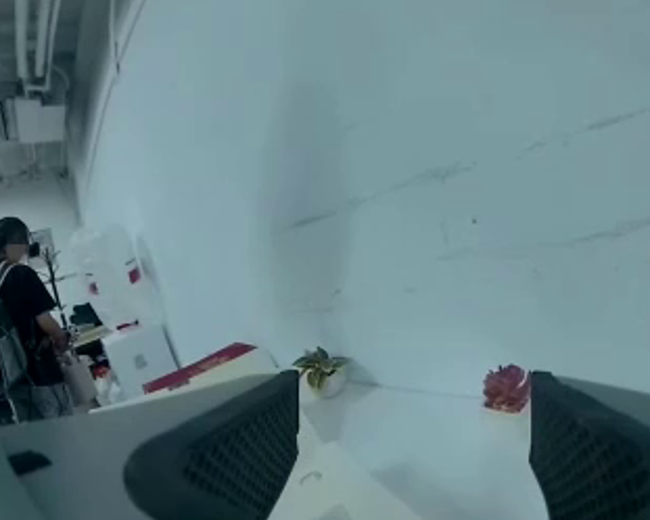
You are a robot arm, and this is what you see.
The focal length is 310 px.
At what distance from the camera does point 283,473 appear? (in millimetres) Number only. 92
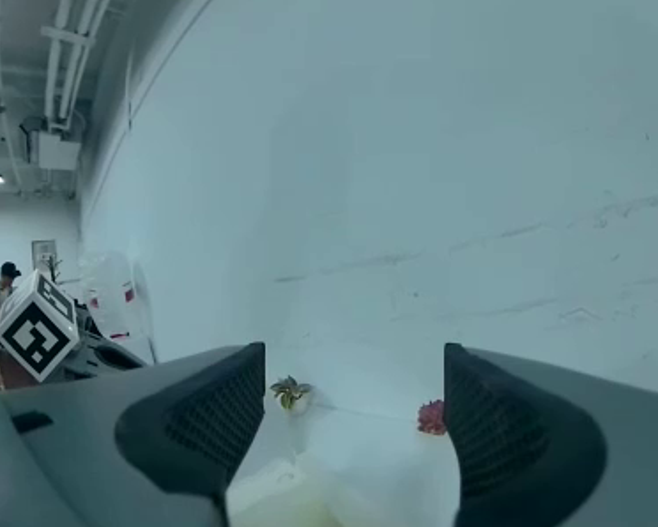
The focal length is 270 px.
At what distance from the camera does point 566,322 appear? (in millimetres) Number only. 288
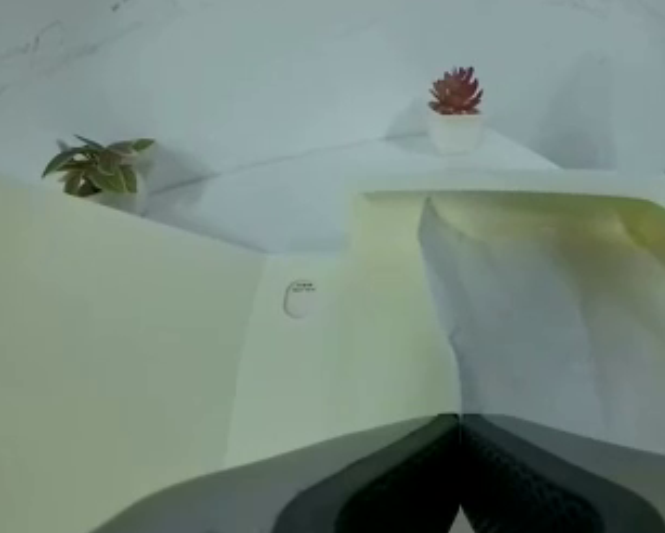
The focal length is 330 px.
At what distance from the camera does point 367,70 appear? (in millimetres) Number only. 307
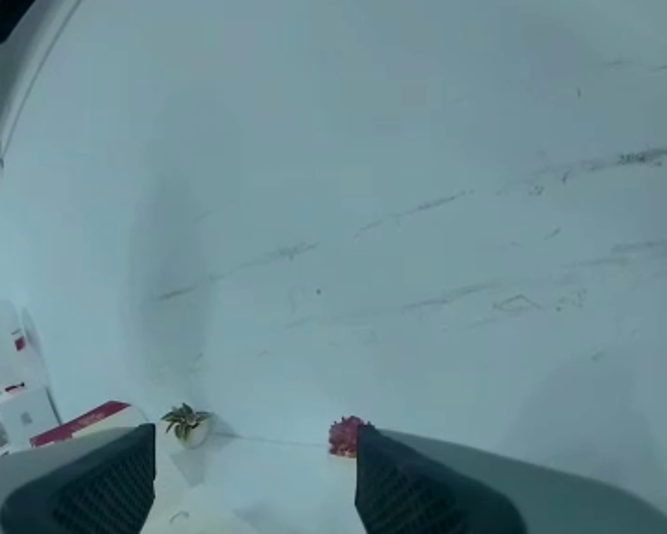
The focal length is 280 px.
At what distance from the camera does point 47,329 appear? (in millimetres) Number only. 725
